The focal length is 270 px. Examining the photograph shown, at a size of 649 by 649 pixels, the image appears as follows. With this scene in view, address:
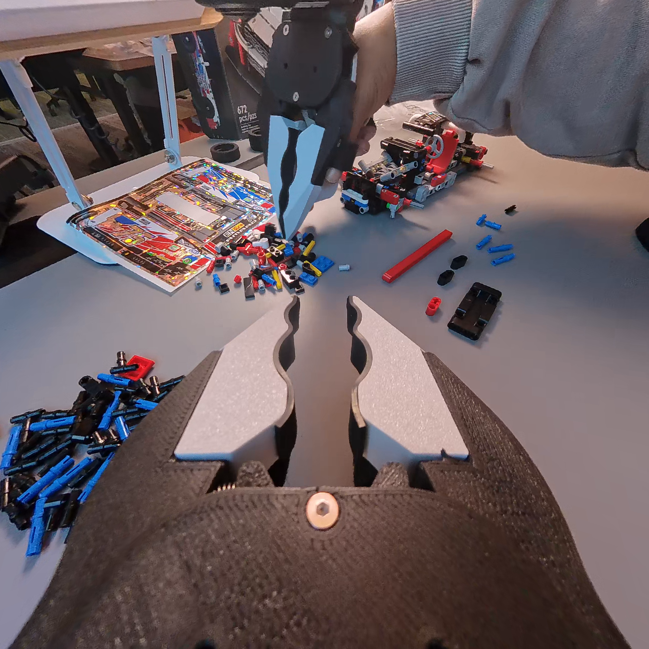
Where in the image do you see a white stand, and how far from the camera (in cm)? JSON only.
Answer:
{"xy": [52, 224], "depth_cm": 30.5}

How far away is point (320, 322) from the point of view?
21.8 centimetres

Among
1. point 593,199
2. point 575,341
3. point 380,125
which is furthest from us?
point 380,125

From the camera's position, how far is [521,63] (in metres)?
0.22

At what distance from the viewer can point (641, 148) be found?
239 millimetres

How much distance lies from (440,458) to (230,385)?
0.06 m

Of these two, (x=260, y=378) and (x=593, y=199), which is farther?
(x=593, y=199)

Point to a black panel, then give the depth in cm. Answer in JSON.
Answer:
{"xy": [474, 310], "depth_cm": 21.7}

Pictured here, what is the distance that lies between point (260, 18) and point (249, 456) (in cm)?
57.3

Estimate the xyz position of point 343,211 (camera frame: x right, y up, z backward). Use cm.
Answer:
(2.3, 13.4, -32.2)

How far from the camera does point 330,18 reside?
0.18m

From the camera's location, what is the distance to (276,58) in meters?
0.21

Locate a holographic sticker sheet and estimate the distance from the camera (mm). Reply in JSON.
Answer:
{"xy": [175, 217], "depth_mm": 306}

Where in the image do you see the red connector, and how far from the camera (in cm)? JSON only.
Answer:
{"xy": [433, 305], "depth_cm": 21.8}

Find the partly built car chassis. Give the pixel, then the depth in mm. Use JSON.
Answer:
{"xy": [414, 172], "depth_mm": 328}

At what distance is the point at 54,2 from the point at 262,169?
23.8 centimetres

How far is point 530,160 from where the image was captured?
401mm

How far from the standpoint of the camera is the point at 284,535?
0.05 meters

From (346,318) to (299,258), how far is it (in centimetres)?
8.5

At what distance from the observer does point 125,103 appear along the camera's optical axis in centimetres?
149.0

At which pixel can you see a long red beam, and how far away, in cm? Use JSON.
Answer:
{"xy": [417, 254], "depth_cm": 25.8}

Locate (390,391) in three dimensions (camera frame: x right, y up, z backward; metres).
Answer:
(0.019, -0.020, -0.080)

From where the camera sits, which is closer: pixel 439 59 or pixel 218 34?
pixel 439 59
